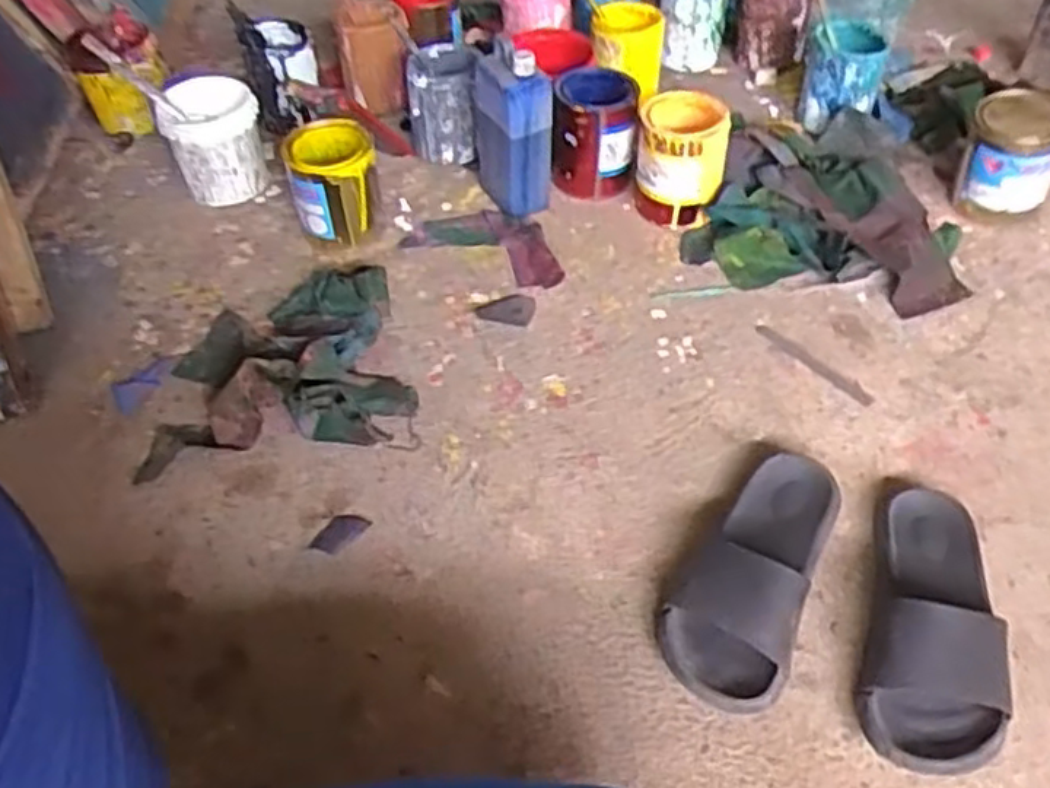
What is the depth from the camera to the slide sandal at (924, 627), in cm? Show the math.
Edge pixels: (952, 496), (922, 773)
Physical size across the line of sight ≈ 24.4 cm
Size in pixels = sqrt((952 - 922)^2 + (773 - 496)^2) = 279 px
Focal length ≈ 940 px
Depth = focal length * physical size / size in pixels = 940 * 24.4 / 279 = 82.2 cm
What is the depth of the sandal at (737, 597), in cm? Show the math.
Edge pixels: (789, 451), (711, 705)
Physical size across the line of sight ≈ 24.4 cm
Size in pixels = sqrt((789 - 711)^2 + (705 - 451)^2) = 266 px
Depth = focal length * physical size / size in pixels = 940 * 24.4 / 266 = 86.2 cm
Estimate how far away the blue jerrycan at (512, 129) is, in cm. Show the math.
Edge pixels: (511, 43), (511, 216)
Physical size across the line of sight ≈ 22.4 cm
Size in pixels = 216 - 43 = 173 px
Depth = focal length * physical size / size in pixels = 940 * 22.4 / 173 = 121.7 cm
